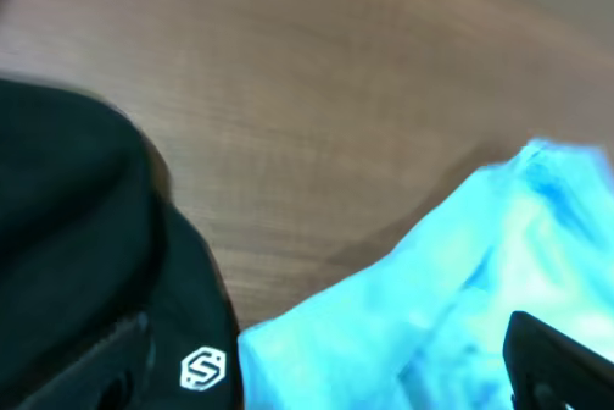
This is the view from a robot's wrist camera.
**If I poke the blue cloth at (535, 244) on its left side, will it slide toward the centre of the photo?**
no

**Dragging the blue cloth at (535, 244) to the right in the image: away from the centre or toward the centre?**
away from the centre

